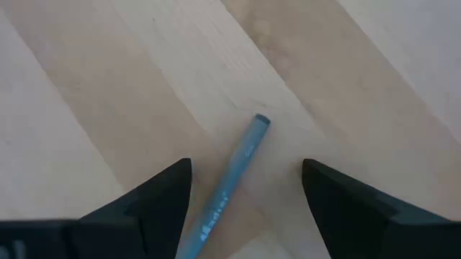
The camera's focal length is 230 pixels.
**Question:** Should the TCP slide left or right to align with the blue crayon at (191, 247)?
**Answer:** left

